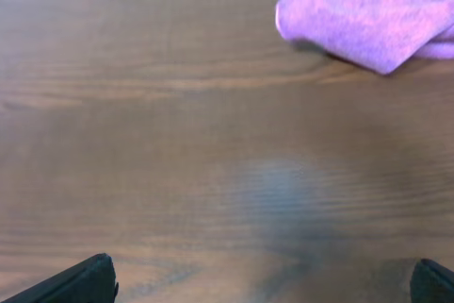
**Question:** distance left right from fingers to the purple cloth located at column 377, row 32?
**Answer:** Right by 4 in

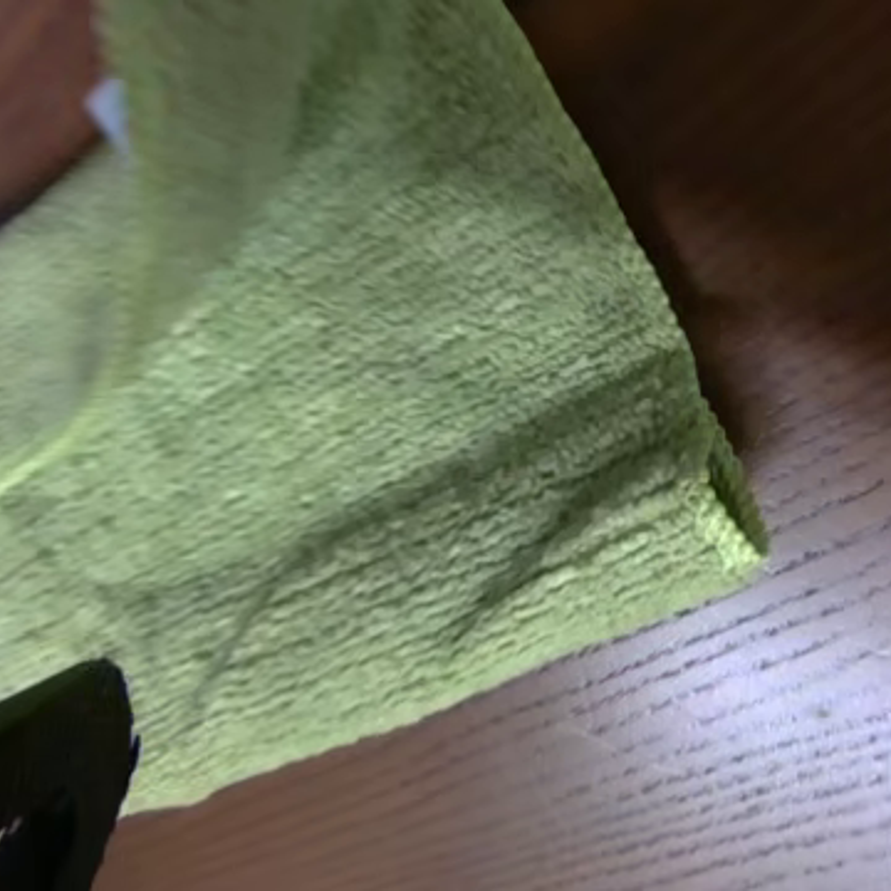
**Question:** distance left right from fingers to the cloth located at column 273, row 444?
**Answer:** Left by 2 in

